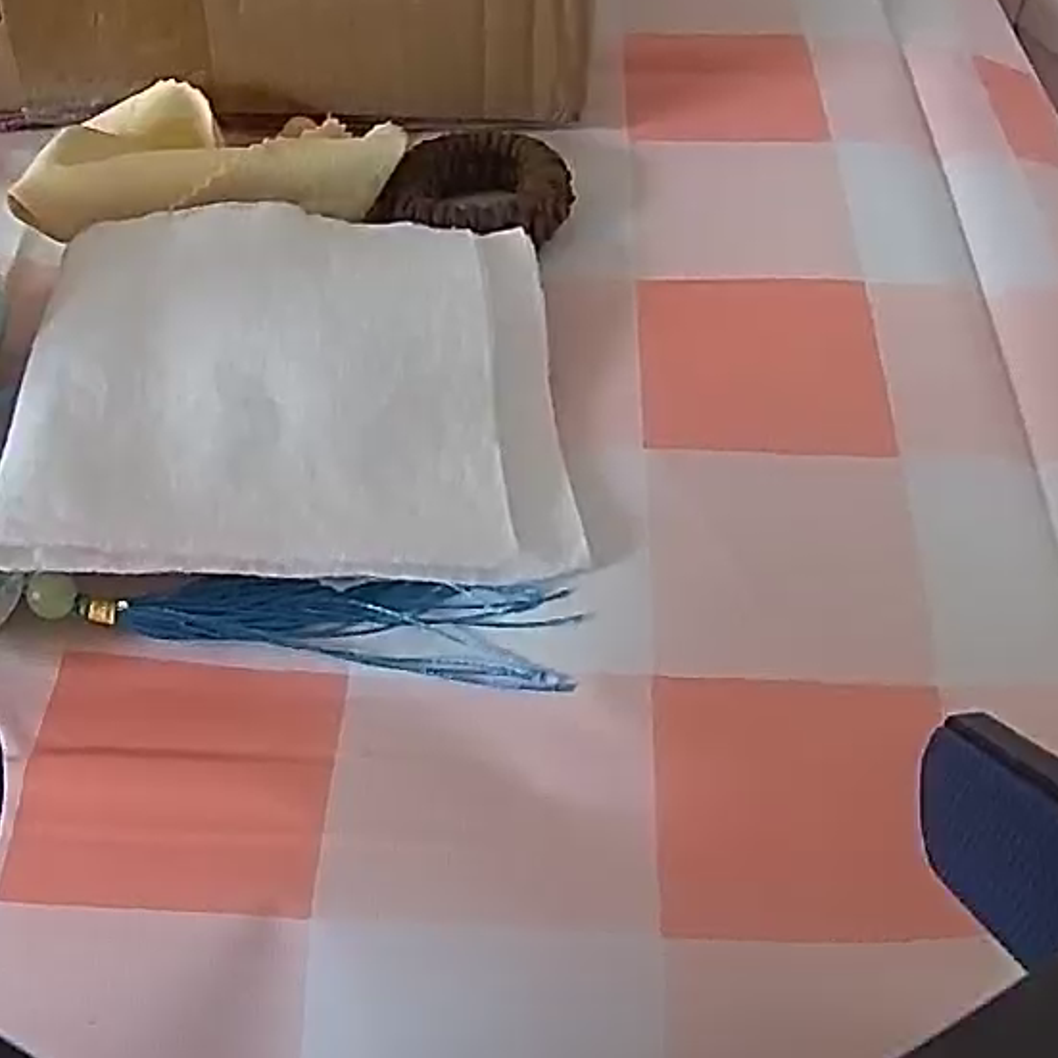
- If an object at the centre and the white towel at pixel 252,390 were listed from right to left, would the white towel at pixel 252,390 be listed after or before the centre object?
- After
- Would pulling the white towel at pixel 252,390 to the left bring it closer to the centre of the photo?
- No
